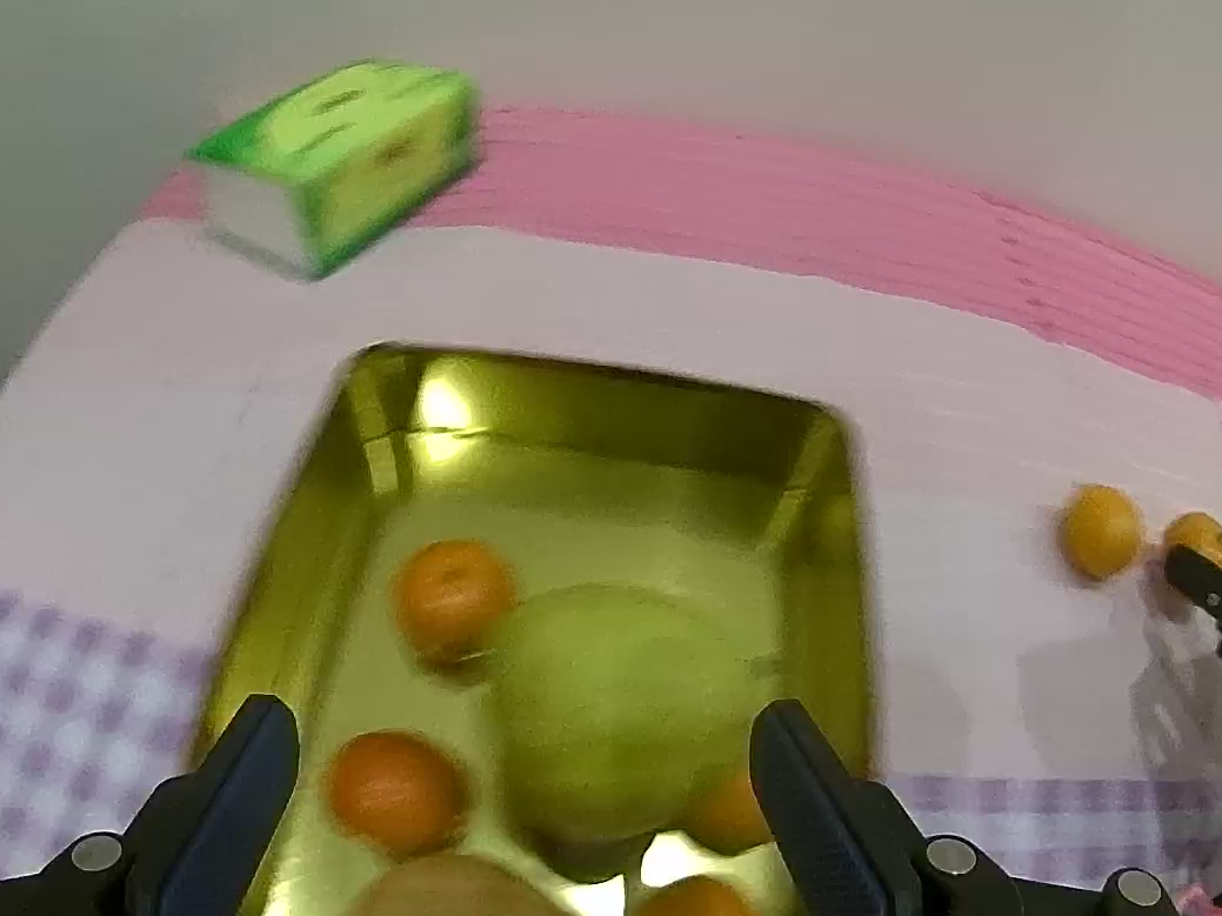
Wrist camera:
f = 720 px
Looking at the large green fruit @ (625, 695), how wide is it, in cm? About 5.6 centimetres.
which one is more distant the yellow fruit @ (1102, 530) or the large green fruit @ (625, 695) The yellow fruit.
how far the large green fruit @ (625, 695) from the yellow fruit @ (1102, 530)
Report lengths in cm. About 23.0 centimetres.
